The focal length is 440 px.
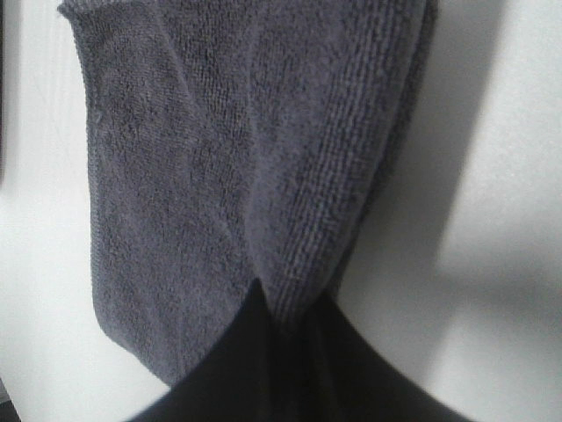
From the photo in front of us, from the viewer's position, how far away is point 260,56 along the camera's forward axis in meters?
0.124

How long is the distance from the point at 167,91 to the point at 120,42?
0.124 ft

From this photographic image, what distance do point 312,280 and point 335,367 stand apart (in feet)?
0.089

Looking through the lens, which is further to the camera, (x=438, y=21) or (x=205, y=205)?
(x=205, y=205)

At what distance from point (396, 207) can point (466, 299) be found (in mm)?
30

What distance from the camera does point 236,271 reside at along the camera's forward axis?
0.150 meters

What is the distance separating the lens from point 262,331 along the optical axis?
3.46 inches

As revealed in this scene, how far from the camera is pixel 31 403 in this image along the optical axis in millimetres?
363

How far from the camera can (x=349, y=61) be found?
98mm

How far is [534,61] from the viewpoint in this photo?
0.098 meters

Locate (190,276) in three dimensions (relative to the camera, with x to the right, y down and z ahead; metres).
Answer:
(-0.035, 0.031, 0.170)

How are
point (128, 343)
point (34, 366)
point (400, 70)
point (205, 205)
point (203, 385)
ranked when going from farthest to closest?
point (34, 366)
point (128, 343)
point (205, 205)
point (400, 70)
point (203, 385)

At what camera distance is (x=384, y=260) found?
0.129 meters

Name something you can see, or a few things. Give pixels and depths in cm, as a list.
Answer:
- towel [219, 149]: 15.2 cm

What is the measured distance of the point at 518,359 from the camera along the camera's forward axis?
10.8 centimetres

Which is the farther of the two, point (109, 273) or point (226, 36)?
point (109, 273)

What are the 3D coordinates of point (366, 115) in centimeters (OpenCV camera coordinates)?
(1.9, -1.8, 9.7)

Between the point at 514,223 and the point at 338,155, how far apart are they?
0.148 ft
